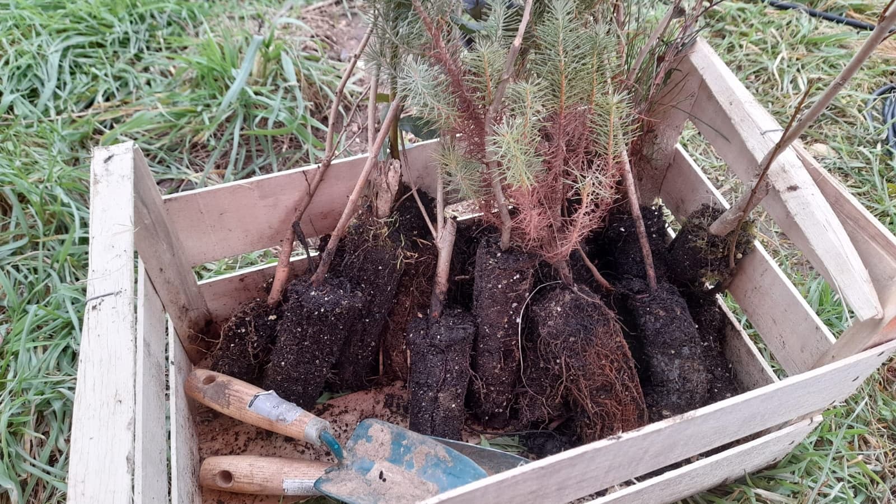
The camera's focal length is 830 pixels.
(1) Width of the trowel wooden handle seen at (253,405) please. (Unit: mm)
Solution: ~29 millimetres.
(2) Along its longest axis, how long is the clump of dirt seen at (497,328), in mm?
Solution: ~151 millimetres.
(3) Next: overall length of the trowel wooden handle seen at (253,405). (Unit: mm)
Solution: ~122 millimetres.
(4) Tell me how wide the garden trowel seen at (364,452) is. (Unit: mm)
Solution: ~66 millimetres.
